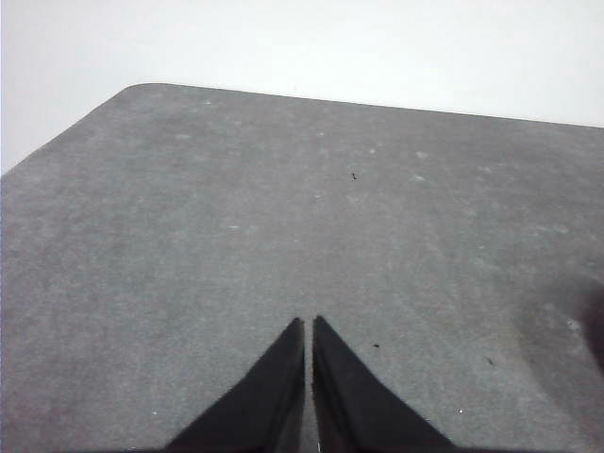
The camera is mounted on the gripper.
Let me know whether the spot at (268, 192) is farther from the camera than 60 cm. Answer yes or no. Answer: no
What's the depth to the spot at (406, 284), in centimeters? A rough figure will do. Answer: ~33 cm
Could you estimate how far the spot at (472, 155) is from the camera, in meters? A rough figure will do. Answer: ~0.57 m
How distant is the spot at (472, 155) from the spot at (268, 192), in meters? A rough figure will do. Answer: ~0.30 m
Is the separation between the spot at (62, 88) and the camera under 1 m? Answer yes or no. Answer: yes
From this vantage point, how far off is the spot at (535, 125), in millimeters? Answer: ~707 mm
